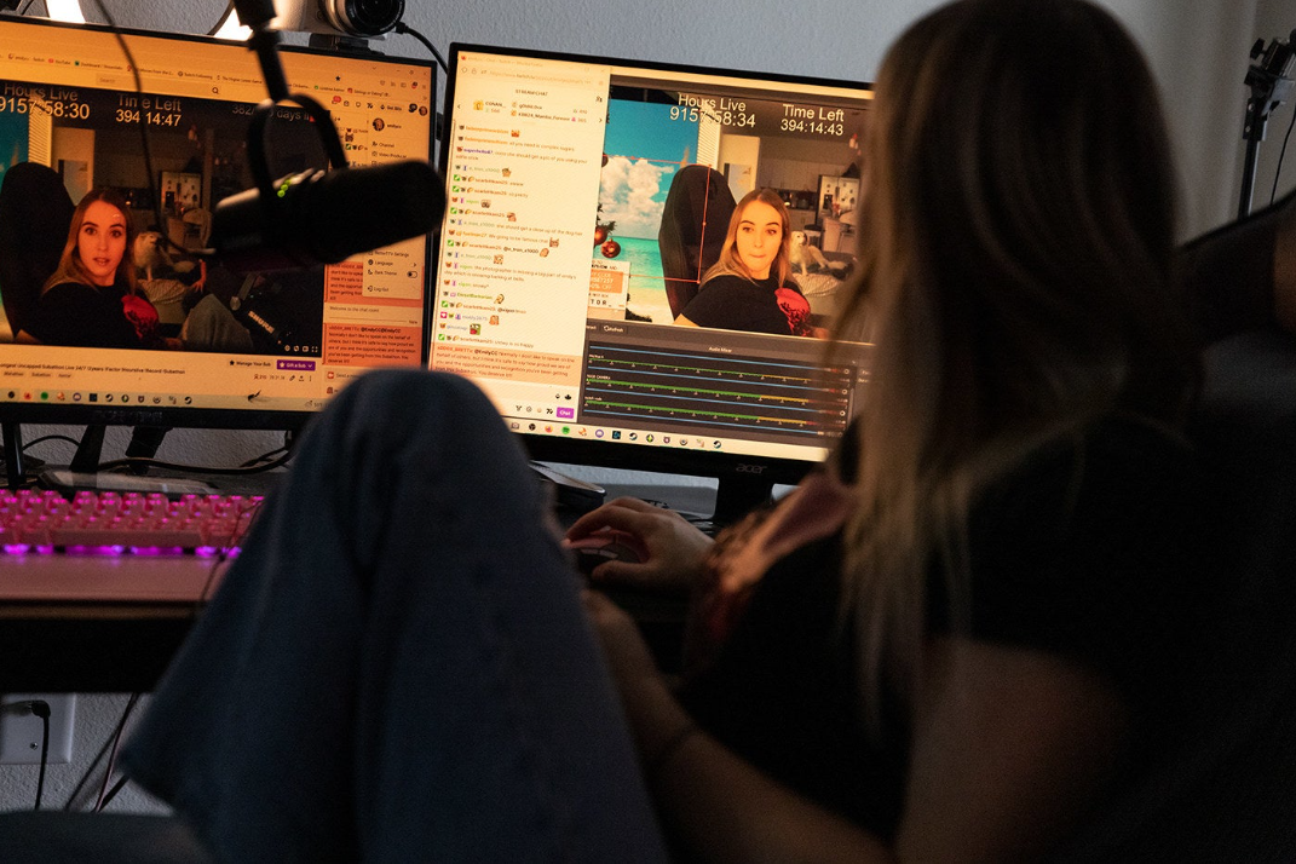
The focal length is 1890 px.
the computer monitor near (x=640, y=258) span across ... 0.5 m
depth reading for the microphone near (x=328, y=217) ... 1.5 m
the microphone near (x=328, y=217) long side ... 0.2 m
